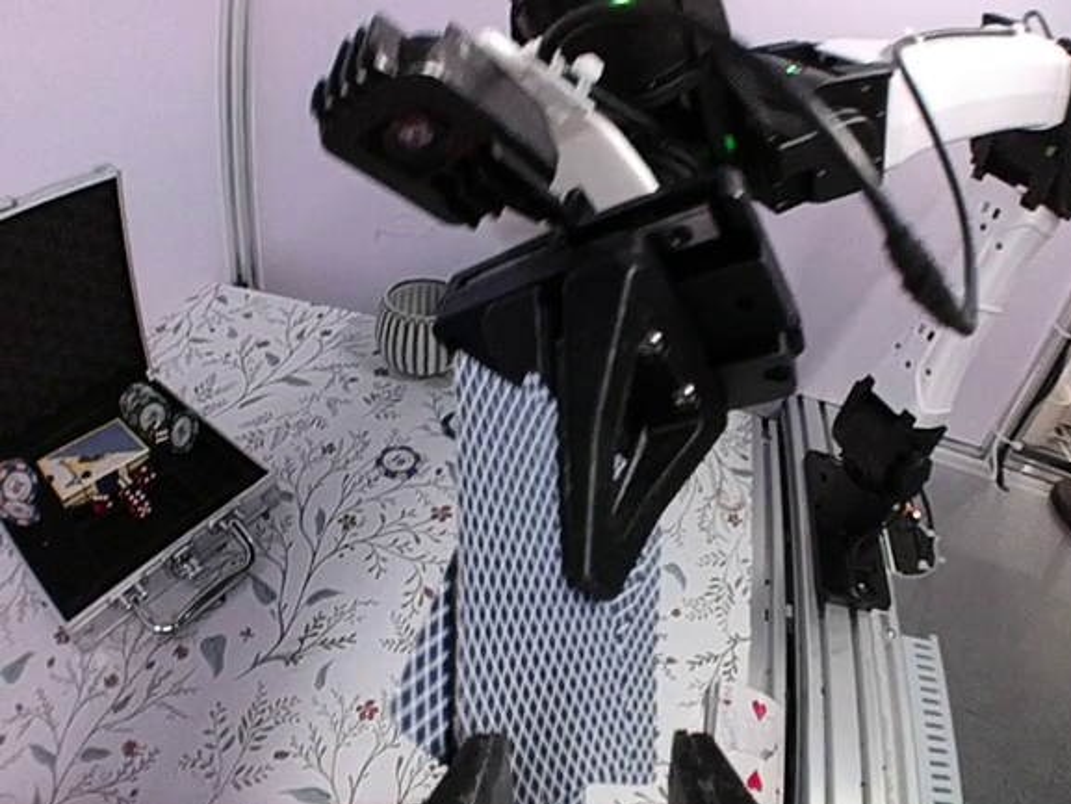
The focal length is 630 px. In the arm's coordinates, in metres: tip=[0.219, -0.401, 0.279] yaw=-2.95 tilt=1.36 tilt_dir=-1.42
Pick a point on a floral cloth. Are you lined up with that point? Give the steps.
Floral cloth: at (253, 715)
Going straight down, the gripper lands: below the image
Gap right in the image ≈ -0.163 m
Gap up in the image ≈ 0.113 m
Image right, in the arm's axes = (cos(yaw), sin(yaw)) = (cos(-2.95), sin(-2.95)) = (-0.982, -0.190)
Image up, in the arm's axes = (-sin(yaw), cos(yaw)) = (0.190, -0.982)
Move = gap right × image right + gap up × image up = -0.163 × (-0.982, -0.190) + 0.113 × (0.190, -0.982) = (0.182, -0.080) m
Goal = tip + move = (0.219, -0.401) + (0.182, -0.080) = (0.401, -0.481) m
Distance to move = √(0.182² + (-0.080)²) = 0.199 m
Lined up (within 0.02 m)? 0.199 ≥ 0.02, so no
